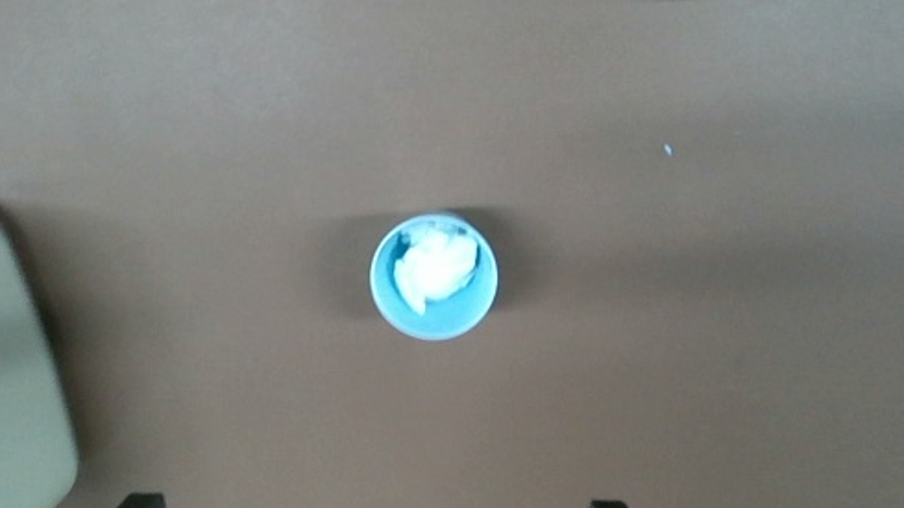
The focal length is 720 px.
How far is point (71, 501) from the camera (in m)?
0.58
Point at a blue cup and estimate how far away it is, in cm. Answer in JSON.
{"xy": [452, 316], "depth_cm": 46.9}
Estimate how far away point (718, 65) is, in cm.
47.4
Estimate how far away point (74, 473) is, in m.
0.55
